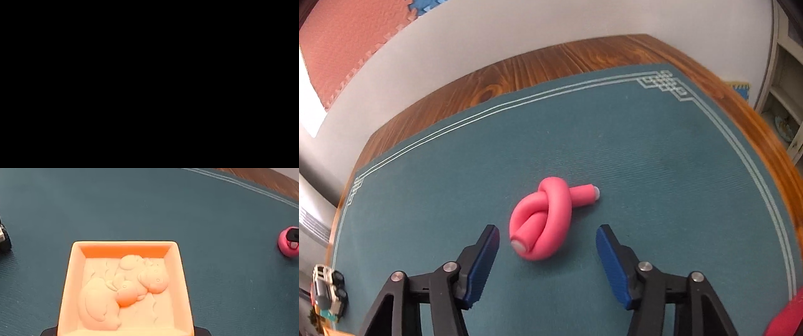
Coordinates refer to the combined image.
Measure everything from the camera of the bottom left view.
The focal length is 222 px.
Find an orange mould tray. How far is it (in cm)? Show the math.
Location: (125, 304)
Edge pixels: (60, 305), (189, 305)
Span in the image = 189 − 60 = 129 px
Real span ≈ 5.4 cm
Depth = focal length × real span ÷ span in the image = 222 × 5.4 ÷ 129 = 9.3 cm
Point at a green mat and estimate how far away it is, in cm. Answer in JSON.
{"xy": [122, 201], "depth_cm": 29.1}
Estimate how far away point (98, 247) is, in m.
0.111
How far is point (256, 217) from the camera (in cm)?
32.9
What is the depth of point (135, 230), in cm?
25.2
